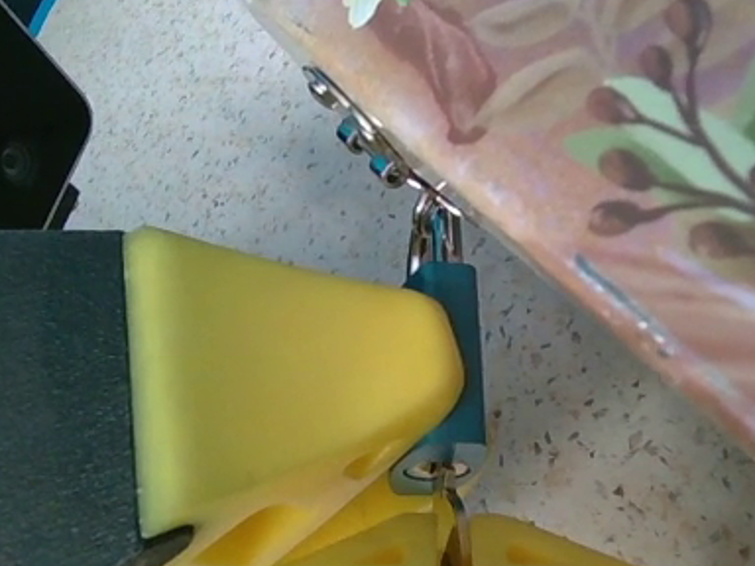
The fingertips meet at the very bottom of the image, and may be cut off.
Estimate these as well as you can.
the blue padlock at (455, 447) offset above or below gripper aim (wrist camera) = up: 0.011 metres
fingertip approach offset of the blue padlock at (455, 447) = 0.007 metres
